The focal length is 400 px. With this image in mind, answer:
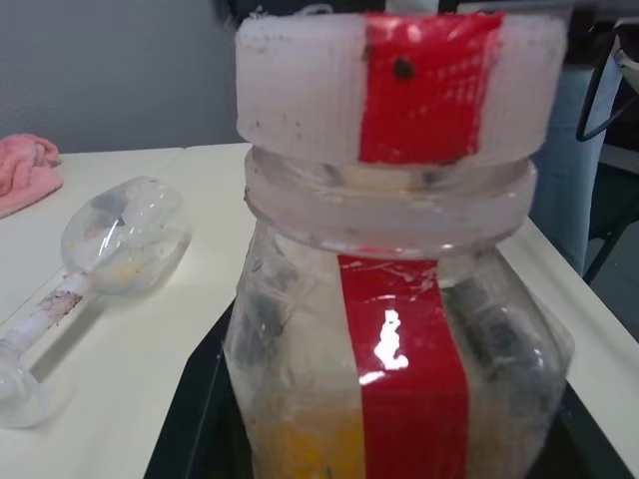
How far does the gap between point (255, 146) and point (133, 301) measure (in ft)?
0.874

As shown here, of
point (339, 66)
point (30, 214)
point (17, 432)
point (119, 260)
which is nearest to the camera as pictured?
point (339, 66)

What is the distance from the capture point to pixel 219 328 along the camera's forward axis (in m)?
0.071

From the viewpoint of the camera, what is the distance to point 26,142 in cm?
55.3

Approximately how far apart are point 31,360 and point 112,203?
119 millimetres

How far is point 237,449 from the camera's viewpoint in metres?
0.064

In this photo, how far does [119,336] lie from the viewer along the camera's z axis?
263 millimetres

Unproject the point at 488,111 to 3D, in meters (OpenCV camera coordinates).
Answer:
(0.026, -0.020, 0.061)

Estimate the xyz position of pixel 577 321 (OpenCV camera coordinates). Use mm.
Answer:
(161, 50, 247)

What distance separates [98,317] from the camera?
281 millimetres

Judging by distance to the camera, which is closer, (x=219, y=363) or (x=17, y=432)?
(x=219, y=363)

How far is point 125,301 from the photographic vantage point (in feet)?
0.967

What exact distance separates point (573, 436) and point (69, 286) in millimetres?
271

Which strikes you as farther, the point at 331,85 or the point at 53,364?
the point at 53,364

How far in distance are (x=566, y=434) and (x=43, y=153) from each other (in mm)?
694

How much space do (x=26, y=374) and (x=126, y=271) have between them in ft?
0.302

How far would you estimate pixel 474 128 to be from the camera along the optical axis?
6.2 centimetres

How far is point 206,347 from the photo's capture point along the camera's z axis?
0.225 ft

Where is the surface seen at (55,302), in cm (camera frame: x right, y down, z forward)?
(-16.0, 3.7, 23.7)

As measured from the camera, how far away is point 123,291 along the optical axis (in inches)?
11.49

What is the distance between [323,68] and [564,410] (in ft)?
0.219

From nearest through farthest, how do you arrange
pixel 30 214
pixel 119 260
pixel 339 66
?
pixel 339 66
pixel 119 260
pixel 30 214

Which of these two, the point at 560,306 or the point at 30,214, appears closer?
the point at 560,306
